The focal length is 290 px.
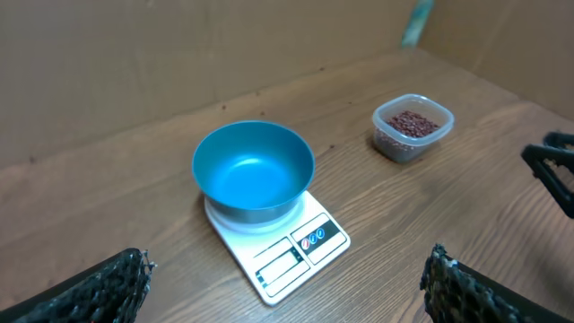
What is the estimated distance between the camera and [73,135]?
520 mm

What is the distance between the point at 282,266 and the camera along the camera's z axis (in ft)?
1.268

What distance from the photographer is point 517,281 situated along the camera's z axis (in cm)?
42.2

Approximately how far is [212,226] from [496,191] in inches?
20.47

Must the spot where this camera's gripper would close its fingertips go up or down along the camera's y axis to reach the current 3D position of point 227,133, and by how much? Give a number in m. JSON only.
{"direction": "up", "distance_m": 0.078}

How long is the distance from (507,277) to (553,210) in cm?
20.7

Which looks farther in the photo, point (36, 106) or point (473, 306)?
point (36, 106)

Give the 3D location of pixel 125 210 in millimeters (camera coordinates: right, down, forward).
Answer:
(-251, 74, 445)

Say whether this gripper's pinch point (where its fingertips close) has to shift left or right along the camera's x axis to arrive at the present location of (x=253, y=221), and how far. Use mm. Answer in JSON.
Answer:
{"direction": "left", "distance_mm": 45}

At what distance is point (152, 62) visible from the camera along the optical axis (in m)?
0.529

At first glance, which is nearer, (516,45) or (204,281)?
(204,281)

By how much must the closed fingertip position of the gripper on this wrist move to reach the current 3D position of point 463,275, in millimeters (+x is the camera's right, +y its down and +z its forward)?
(47, -4, -19)

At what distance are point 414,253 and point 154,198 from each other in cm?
41.3

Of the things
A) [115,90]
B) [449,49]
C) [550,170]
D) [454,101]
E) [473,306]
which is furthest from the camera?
[449,49]

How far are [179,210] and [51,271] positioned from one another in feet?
0.563

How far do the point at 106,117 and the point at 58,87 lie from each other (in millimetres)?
88

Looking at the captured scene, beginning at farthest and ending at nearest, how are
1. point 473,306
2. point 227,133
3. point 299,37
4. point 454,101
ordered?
point 454,101
point 299,37
point 227,133
point 473,306

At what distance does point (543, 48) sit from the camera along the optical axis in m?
0.744

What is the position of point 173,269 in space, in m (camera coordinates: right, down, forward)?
(-0.154, 0.144, 0.388)

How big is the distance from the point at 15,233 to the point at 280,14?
1.970 ft

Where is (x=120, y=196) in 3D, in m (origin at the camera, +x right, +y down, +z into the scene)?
(-0.267, 0.055, 0.461)

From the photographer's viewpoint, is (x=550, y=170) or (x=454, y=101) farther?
(x=454, y=101)

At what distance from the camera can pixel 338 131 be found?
2.058ft

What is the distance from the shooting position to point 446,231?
1.545 feet

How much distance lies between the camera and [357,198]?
50.2 cm

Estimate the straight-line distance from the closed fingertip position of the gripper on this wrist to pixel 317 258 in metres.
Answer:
0.325

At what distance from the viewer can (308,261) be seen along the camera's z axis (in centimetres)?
39.7
